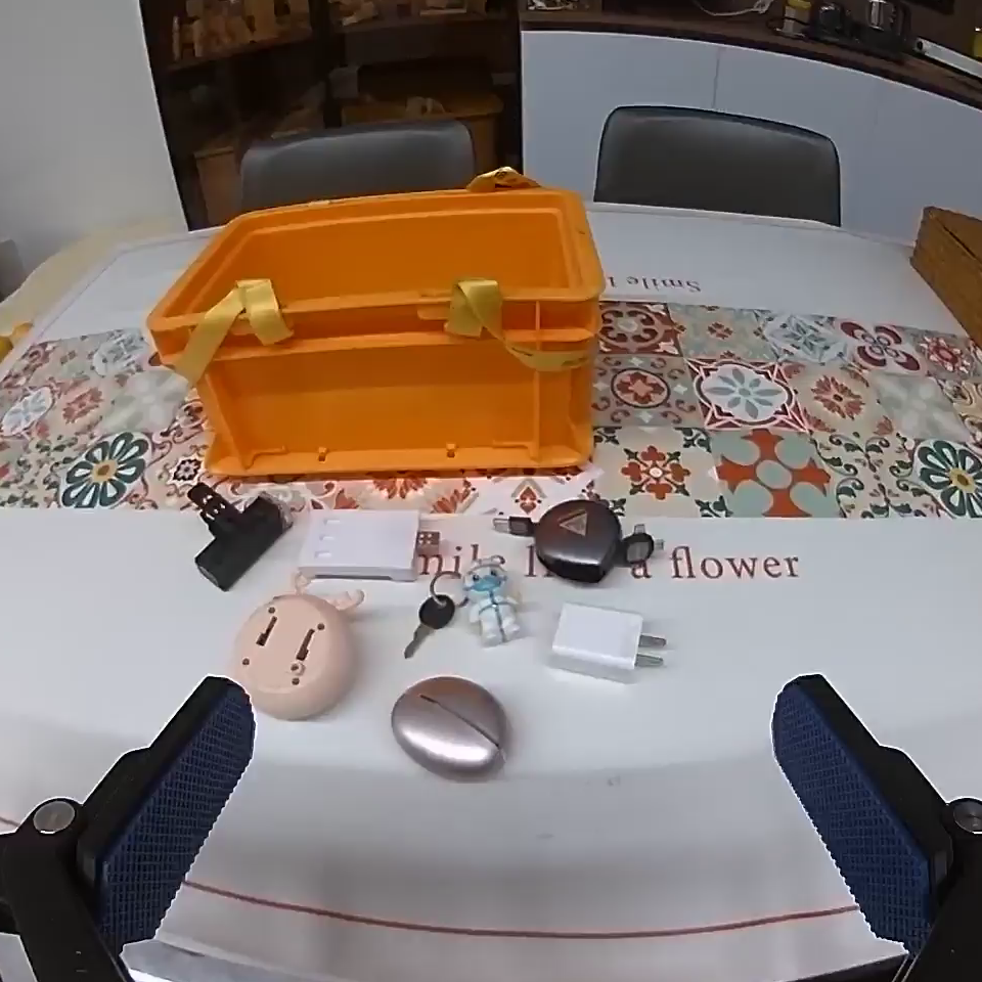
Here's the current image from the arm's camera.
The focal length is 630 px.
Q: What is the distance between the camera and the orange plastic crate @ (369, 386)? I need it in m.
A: Around 0.403 meters
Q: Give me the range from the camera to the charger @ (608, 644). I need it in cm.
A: Around 33.1 centimeters
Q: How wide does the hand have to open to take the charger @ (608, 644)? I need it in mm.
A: Around 38 millimeters
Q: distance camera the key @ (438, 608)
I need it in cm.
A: Around 37.0 centimeters
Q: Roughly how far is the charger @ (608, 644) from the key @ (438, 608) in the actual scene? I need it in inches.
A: Around 4.1 inches
